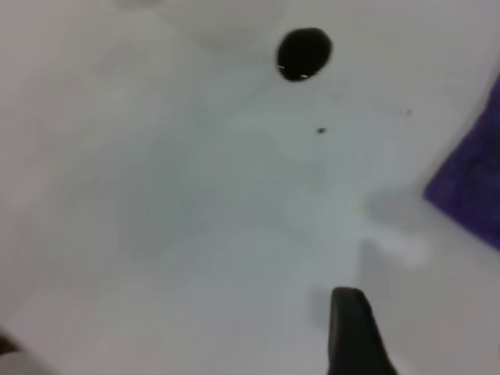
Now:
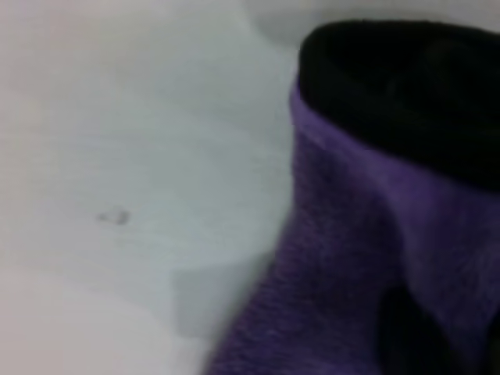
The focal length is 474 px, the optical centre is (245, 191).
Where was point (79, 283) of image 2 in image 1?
[352, 147]
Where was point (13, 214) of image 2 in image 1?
[331, 113]
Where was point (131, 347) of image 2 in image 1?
[369, 181]
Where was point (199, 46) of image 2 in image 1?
[425, 50]
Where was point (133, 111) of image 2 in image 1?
[393, 73]
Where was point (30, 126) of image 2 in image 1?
[349, 77]
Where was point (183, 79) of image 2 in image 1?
[416, 62]
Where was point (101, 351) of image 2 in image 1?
[354, 182]
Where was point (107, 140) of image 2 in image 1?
[379, 84]
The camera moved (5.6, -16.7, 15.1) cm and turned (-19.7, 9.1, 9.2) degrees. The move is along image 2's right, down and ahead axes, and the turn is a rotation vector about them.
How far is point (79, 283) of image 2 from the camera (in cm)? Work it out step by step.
Match in image 1: (352, 147)
Lens distortion: small
With the camera's turn undone = (352, 147) rotated by (19.7, -9.1, -9.2) degrees = (259, -39)
Parallax in y = -39 - 283 = -322 px
Pixels from centre = -39 - 191 = -230 px
Depth = (focal length × move down - pixels from centre × move ahead) / parallax = (474 × (-16.7) - (-230) × 15.1) / (-322) = (-7915.8 - (-3473)) / (-322) = -4442.8 / (-322) = 13.8 cm
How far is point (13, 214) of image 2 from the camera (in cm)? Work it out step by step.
Match in image 1: (331, 113)
Lens distortion: small
With the camera's turn undone = (331, 113) rotated by (19.7, -9.1, -9.2) degrees = (231, -78)
Parallax in y = -78 - 214 = -292 px
Pixels from centre = -78 - 191 = -269 px
Depth = (focal length × move down - pixels from centre × move ahead) / parallax = (474 × (-16.7) - (-269) × 15.1) / (-292) = (-7915.8 - (-4061.9)) / (-292) = -3853.9 / (-292) = 13.2 cm
